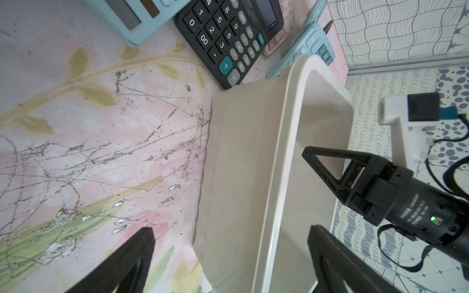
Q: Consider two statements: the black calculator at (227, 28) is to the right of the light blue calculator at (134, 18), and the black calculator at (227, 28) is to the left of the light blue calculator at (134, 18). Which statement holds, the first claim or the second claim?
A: the first claim
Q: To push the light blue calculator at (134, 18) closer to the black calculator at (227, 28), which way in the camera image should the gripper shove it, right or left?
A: right
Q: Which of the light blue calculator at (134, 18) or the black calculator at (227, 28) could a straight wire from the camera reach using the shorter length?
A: the light blue calculator
